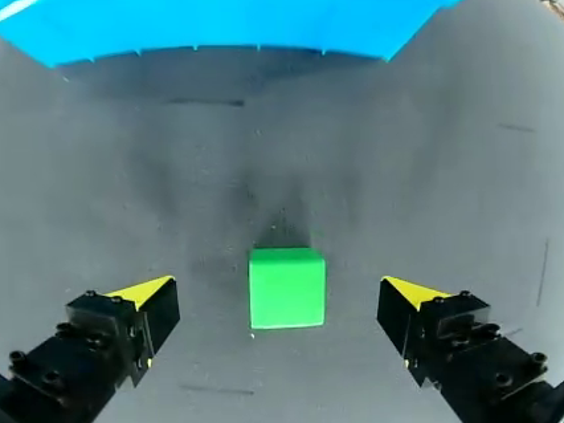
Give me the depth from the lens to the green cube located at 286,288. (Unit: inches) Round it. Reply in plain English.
The distance from the camera to the green cube located at 286,288 is 4 in.
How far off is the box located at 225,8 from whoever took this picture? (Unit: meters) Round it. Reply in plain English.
The range from the camera to the box located at 225,8 is 0.09 m.
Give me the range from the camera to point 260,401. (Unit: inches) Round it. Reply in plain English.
The camera is separated from point 260,401 by 5 in.
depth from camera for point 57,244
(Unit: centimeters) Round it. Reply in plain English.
The camera is separated from point 57,244 by 12 cm.
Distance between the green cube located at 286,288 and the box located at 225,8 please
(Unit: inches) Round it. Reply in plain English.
distance from the green cube located at 286,288 to the box located at 225,8 is roughly 4 in
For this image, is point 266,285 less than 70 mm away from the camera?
no
